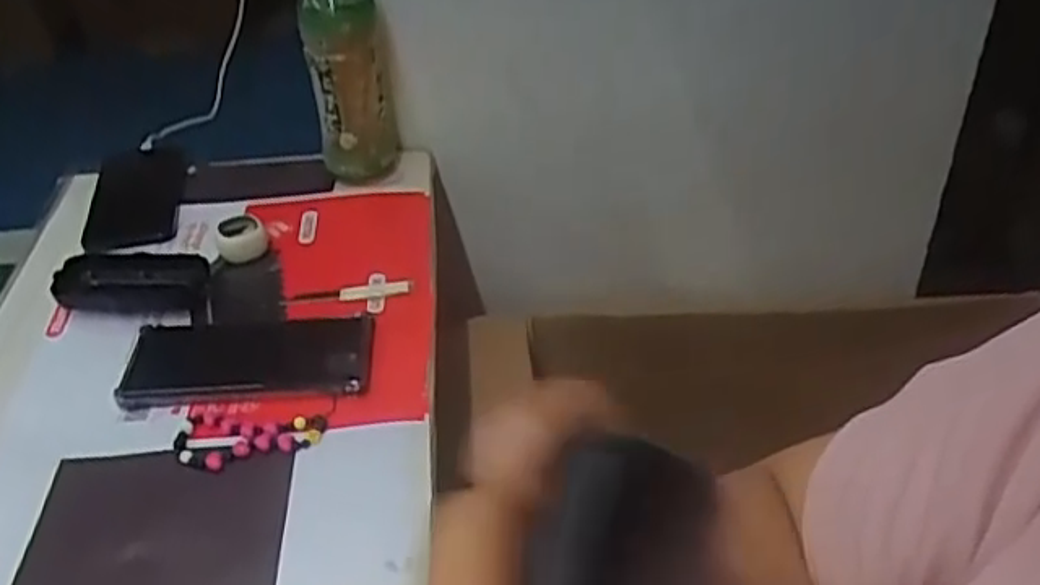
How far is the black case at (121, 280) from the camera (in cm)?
69.7
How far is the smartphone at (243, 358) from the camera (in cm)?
63.8
